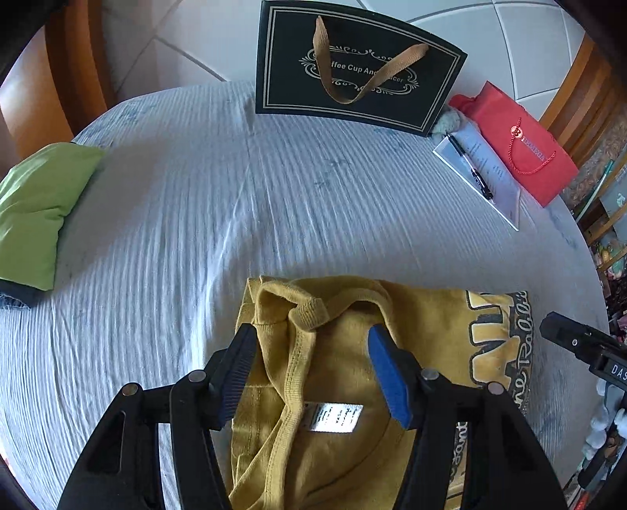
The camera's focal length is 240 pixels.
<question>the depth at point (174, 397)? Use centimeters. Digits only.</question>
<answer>6.0</answer>
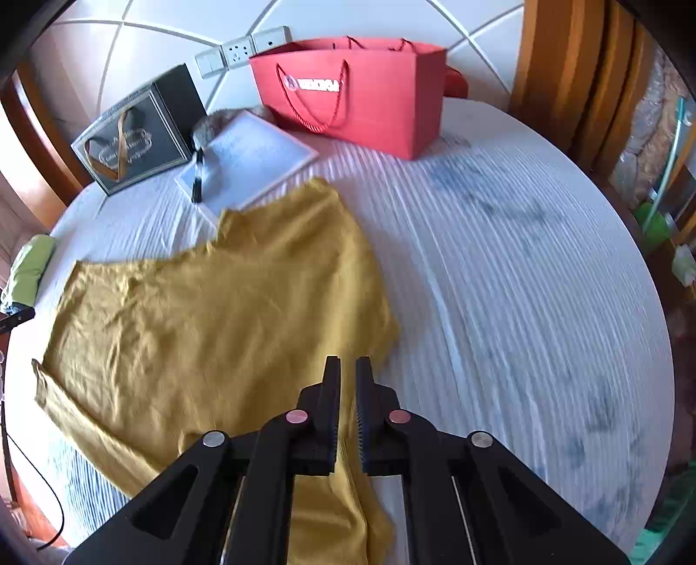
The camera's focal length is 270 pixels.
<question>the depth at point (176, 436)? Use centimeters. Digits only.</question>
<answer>17.5</answer>
